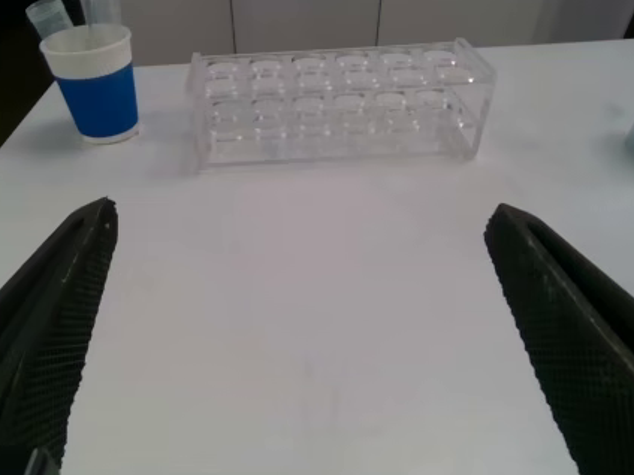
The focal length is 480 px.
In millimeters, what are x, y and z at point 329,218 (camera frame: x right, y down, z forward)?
(8, -14, 359)

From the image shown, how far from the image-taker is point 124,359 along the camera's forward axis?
0.263 metres

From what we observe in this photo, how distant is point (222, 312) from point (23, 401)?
225 millimetres

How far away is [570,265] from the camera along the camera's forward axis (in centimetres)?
10.1

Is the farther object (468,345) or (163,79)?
(163,79)

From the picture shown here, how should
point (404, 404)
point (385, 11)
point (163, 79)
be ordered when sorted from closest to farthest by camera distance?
point (404, 404) < point (163, 79) < point (385, 11)

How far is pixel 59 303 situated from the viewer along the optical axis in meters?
0.081

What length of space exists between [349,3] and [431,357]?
4.059ft

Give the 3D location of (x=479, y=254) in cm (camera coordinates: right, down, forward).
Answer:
(10.6, 1.1, 33.5)

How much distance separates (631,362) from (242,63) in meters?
0.386

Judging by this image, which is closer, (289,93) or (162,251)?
(162,251)

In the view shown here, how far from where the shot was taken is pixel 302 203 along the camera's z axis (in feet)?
1.224

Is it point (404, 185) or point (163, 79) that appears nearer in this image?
point (404, 185)

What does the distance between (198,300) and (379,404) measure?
0.406ft

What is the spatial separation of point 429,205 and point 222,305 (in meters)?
0.175

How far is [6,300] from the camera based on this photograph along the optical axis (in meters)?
0.078

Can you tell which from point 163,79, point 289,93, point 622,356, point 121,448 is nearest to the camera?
point 622,356

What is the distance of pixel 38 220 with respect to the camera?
1.162 feet

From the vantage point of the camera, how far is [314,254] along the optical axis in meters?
0.331

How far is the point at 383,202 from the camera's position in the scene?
376mm

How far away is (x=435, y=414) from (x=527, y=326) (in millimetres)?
157

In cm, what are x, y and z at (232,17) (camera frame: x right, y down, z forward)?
(-23.4, -60.8, 130.7)

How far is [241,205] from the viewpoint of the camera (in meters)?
0.370
